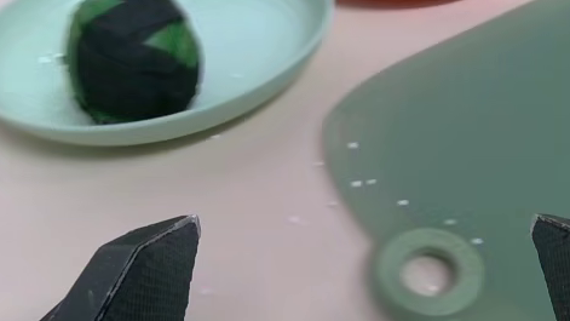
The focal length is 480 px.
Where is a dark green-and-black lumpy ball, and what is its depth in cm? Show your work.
Position in the image: (132, 52)
Opposite edges: (68, 66), (197, 43)
Size in pixels = √((197 - 68)² + (66 - 43)²) = 131 px
Actual size ≈ 5.9 cm
Distance from the camera = focal length × actual size / size in pixels = 480 × 5.9 / 131 = 21.6 cm
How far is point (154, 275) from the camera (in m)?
0.079
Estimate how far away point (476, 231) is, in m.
0.170
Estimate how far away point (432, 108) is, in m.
0.221
